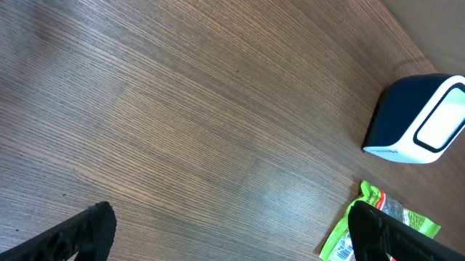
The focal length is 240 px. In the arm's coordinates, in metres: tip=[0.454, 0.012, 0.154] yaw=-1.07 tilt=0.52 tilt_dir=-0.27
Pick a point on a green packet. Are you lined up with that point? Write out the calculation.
Green packet: at (333, 247)
Spot straight below the gripper: (173, 149)
Offset right in the picture ≈ 0.222 m
Offset up in the picture ≈ -0.153 m
Picture right, in the arm's axes = (cos(yaw), sin(yaw)) = (cos(-1.07), sin(-1.07)) = (0.480, -0.877)
Picture up, in the arm's axes = (-sin(yaw), cos(yaw)) = (0.877, 0.480)
Move = offset right * picture right + offset up * picture up = 0.222 * (0.480, -0.877) + (-0.153) * (0.877, 0.480) = (-0.028, -0.268) m
Goal = tip + move = (0.454, 0.012) + (-0.028, -0.268) = (0.426, -0.256) m
Distance to move = sqrt((-0.028)^2 + (-0.268)^2) = 0.269 m
Lined up (within 0.02 m)? 0.269 >= 0.02, so no
